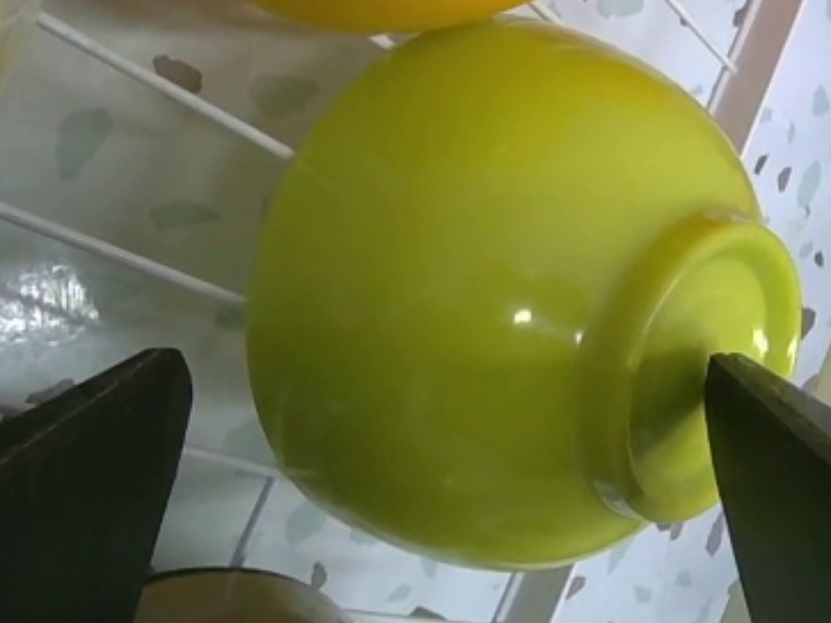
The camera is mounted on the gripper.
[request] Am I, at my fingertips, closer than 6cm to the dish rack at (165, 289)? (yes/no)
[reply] No
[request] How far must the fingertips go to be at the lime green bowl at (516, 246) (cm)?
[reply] ~2.7cm
